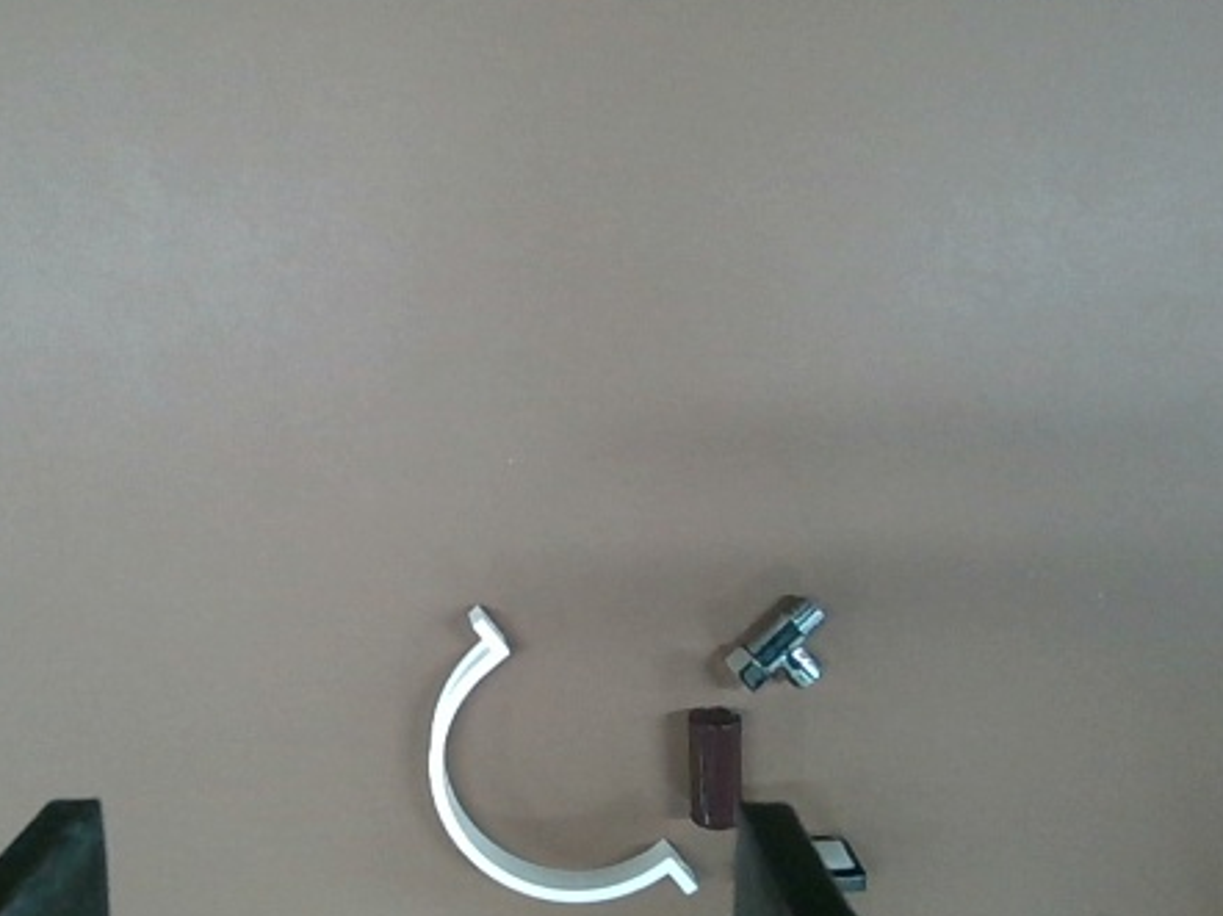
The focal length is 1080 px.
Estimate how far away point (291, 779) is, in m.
0.609
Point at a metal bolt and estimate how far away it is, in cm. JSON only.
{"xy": [784, 646], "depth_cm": 58.5}
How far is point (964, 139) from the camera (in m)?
0.574
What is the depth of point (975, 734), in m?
0.612
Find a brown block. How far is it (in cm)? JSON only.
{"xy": [715, 767], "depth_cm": 58.7}
